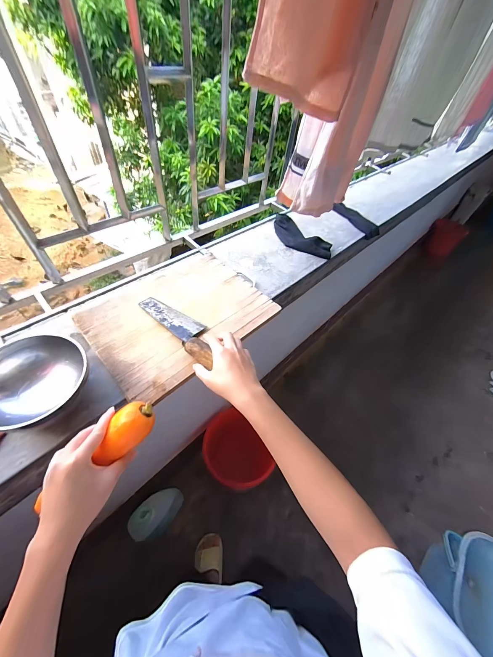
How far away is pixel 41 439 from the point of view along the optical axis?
1.330 ft

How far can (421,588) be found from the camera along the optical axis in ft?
0.713

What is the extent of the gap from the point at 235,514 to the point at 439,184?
1.938m

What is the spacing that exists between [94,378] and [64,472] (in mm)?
220

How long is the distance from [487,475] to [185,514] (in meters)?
1.554

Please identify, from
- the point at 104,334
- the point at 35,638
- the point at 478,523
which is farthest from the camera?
the point at 478,523

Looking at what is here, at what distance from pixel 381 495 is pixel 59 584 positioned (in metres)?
1.370

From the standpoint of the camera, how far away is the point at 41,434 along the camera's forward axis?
0.408 meters

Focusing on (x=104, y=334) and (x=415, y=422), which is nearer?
(x=104, y=334)

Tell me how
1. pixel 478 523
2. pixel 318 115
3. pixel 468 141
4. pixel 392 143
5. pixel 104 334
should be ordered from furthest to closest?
pixel 468 141 > pixel 478 523 > pixel 392 143 > pixel 104 334 > pixel 318 115

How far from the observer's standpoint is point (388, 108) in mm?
552

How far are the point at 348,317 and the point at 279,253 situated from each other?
4.486 feet

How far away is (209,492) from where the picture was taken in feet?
3.923

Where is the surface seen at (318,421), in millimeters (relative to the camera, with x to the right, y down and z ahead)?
(374, 481, 1302)

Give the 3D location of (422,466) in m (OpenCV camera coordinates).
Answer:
(0.947, 0.745, 1.353)

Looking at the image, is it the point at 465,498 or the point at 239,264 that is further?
the point at 465,498

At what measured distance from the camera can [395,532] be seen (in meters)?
1.118

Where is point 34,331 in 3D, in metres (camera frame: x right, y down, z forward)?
(-0.449, 0.006, 0.532)

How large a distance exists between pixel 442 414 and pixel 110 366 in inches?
72.58

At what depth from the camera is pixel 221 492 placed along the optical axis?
1194mm

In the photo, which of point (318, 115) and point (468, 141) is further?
point (468, 141)

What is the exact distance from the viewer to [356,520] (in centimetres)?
26.9

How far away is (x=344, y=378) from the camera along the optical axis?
1752mm
